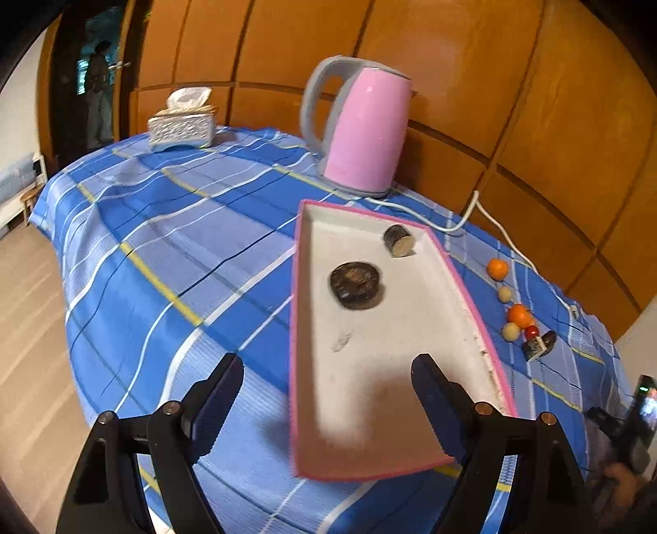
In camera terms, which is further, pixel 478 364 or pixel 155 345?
pixel 478 364

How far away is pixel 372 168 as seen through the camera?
0.395m

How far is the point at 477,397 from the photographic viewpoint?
0.192 meters

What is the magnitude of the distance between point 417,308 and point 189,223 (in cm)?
29.1

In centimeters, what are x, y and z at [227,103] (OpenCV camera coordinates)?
(-32.4, -59.4, 61.7)

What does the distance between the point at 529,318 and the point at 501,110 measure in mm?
436

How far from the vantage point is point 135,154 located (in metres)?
0.426

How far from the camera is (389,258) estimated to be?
0.314m

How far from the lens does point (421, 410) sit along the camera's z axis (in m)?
0.177

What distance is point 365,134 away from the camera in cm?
35.4

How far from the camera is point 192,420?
6.3 cm

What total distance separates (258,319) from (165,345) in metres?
0.085

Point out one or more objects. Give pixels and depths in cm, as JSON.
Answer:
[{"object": "small red ball", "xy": [532, 331], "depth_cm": 28.1}, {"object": "dark round flattish fruit", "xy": [355, 285], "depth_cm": 22.5}]

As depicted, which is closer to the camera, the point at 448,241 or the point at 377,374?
the point at 377,374

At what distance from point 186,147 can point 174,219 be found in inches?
14.16

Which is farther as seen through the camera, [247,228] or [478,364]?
[247,228]

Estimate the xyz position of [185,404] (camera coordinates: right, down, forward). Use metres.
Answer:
(-0.048, 0.040, 0.069)

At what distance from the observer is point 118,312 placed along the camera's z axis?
7.39 inches
